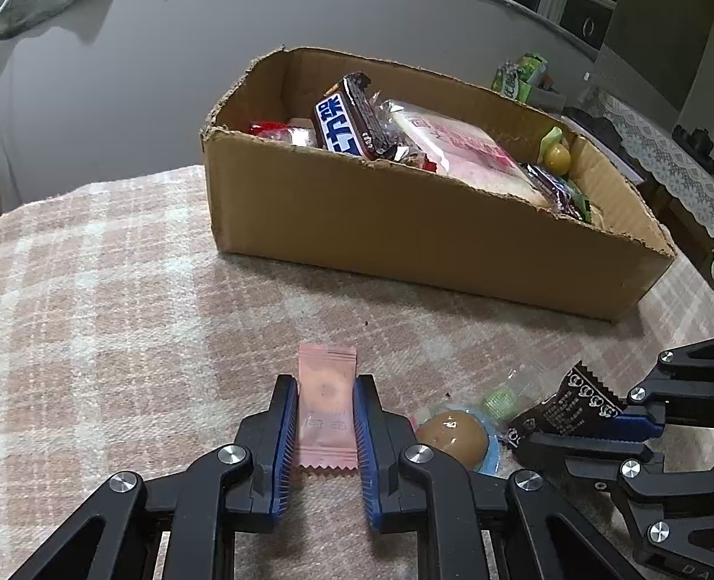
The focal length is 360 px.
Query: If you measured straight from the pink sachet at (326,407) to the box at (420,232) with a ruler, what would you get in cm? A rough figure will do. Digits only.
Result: 8
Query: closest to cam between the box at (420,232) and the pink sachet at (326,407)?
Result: pink sachet
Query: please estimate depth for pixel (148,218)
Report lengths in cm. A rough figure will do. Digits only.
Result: 17
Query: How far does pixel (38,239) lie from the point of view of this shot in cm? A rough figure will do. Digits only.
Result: 14
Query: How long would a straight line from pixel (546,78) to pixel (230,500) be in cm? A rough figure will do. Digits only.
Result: 107
